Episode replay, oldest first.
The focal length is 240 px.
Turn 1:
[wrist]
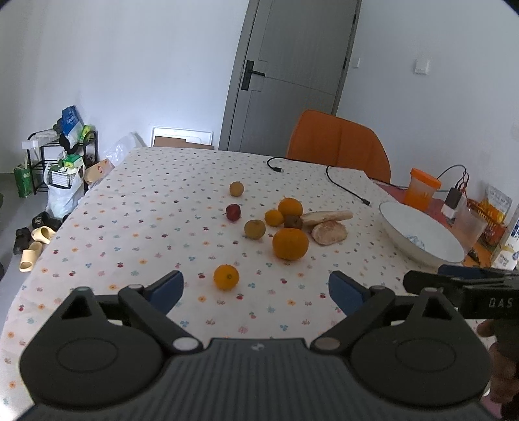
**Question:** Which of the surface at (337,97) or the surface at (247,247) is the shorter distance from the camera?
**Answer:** the surface at (247,247)

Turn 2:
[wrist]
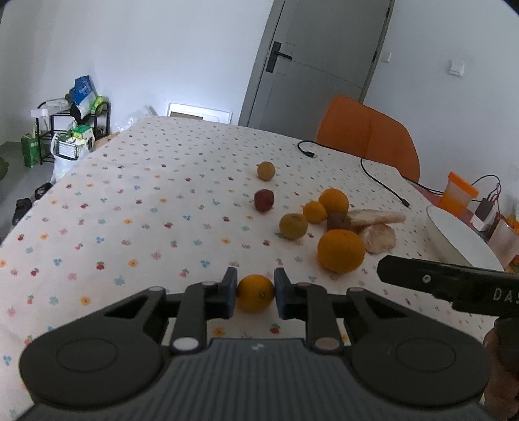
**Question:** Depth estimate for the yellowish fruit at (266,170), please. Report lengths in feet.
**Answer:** approximately 1.0 ft

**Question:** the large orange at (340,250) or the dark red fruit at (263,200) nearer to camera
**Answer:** the large orange

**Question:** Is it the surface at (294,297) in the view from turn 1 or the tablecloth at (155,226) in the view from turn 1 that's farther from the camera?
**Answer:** the tablecloth at (155,226) in the view from turn 1

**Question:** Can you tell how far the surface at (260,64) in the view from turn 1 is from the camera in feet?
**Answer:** approximately 4.8 ft

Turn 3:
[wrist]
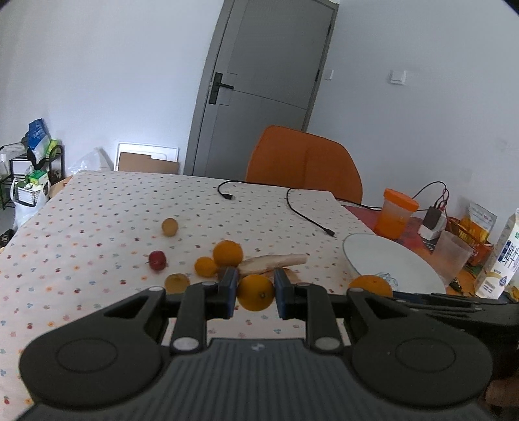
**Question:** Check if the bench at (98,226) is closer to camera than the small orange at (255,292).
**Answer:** no

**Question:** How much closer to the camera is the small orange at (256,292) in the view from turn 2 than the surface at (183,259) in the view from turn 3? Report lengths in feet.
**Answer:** 0.5 ft

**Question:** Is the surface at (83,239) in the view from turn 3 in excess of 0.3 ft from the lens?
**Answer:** yes

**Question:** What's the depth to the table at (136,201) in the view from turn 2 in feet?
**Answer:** approximately 0.7 ft

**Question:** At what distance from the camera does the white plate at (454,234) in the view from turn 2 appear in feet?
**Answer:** approximately 1.1 ft

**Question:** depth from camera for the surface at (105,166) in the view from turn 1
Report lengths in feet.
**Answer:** approximately 4.9 ft

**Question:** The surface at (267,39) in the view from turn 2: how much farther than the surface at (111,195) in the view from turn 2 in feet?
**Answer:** approximately 3.5 ft

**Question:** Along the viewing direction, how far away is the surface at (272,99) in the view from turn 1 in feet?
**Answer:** approximately 5.3 ft

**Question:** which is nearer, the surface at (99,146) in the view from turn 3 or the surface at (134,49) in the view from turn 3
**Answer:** the surface at (134,49) in the view from turn 3

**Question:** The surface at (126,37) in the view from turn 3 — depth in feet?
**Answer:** approximately 3.6 ft

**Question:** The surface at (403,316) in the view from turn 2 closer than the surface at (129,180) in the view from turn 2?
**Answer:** yes

